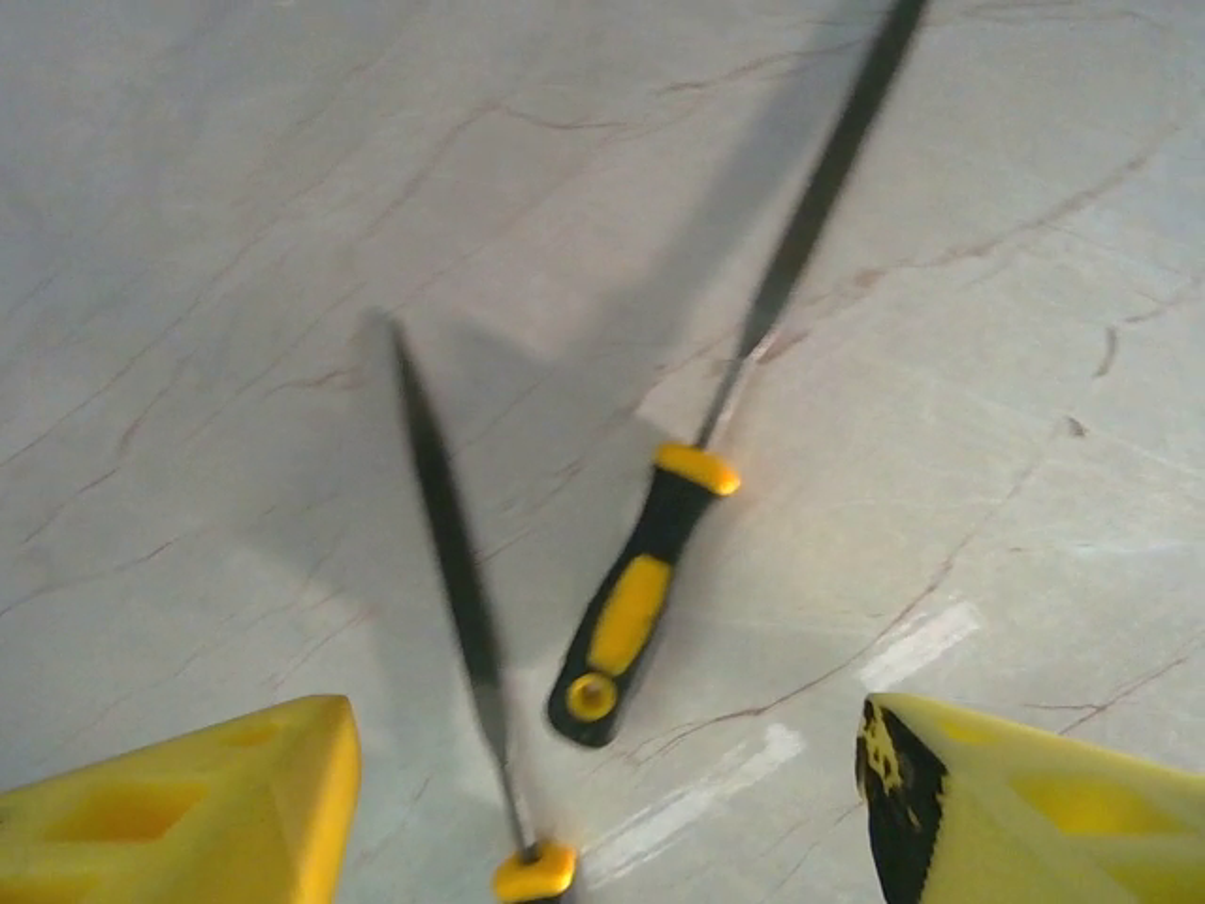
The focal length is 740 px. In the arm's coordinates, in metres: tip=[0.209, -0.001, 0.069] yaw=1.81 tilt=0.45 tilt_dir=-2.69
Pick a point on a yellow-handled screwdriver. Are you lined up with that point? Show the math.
Yellow-handled screwdriver: pixel (633, 613)
Spot straight below the gripper: (628, 638)
Offset right in the image ≈ 0.001 m
Offset up in the image ≈ 0.005 m
Image right, in the arm's axes = (cos(yaw), sin(yaw)) = (cos(1.81), sin(1.81)) = (-0.237, 0.972)
Image up, in the arm's axes = (-sin(yaw), cos(yaw)) = (-0.972, -0.237)
Move = offset right · image right + offset up · image up = 0.001 · (-0.237, 0.972) + 0.005 · (-0.972, -0.237) = (-0.005, 0.000) m
New position = tip + move = (0.209, -0.001) + (-0.005, 0.000) = (0.204, -0.001) m
Length of the move = √((-0.005)² + 0.000²) = 0.005 m
Lined up (within 0.02 m)? 0.005 < 0.02, so yes
